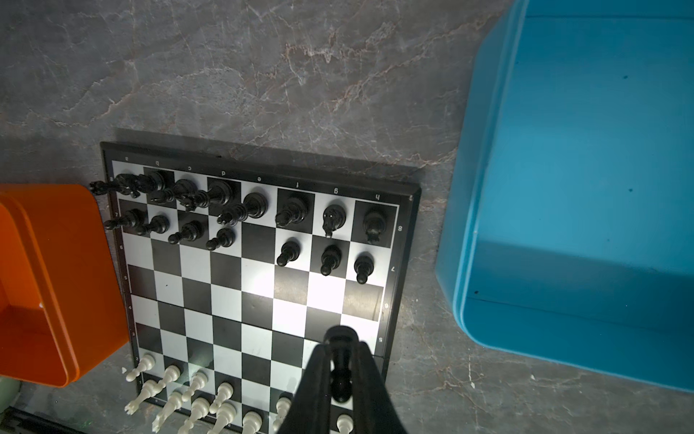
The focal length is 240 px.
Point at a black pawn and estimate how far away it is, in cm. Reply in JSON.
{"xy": [290, 249], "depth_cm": 19.6}
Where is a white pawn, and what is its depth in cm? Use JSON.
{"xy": [145, 365], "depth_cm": 26.4}
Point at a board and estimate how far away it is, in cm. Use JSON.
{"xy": [230, 315], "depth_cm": 23.3}
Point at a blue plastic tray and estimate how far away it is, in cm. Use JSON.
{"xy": [565, 263], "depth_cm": 17.8}
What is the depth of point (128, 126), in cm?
22.5
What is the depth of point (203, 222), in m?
0.215
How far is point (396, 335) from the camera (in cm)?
22.3
